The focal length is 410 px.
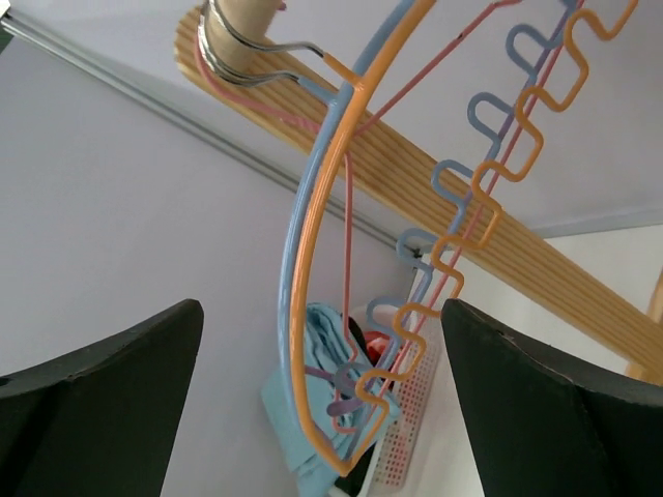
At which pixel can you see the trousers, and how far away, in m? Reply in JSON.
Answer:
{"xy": [289, 437], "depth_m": 0.770}

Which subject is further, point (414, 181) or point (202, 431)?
point (202, 431)

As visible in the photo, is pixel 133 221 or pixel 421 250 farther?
pixel 421 250

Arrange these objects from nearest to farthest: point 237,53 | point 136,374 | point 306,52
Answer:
point 136,374
point 237,53
point 306,52

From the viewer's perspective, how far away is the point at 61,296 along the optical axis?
2.346ft

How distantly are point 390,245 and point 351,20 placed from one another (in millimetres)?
636

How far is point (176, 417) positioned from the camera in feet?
0.409

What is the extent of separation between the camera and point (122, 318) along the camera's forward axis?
0.755 meters

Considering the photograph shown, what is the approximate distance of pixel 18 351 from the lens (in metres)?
0.681

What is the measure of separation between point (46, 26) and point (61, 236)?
0.364 meters

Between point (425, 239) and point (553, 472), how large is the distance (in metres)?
0.905

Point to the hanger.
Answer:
(356, 91)

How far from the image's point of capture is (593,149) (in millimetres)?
500

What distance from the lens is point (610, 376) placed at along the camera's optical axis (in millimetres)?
84

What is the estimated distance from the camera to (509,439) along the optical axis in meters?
0.095

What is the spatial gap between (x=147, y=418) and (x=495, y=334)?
0.312ft

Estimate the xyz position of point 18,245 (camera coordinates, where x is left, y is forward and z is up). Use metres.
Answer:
(0.541, 0.693, 0.011)

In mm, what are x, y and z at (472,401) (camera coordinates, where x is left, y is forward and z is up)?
(-42, 119, -44)

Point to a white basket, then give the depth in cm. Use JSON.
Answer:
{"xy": [420, 408], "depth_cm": 73.2}

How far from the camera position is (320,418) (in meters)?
0.688
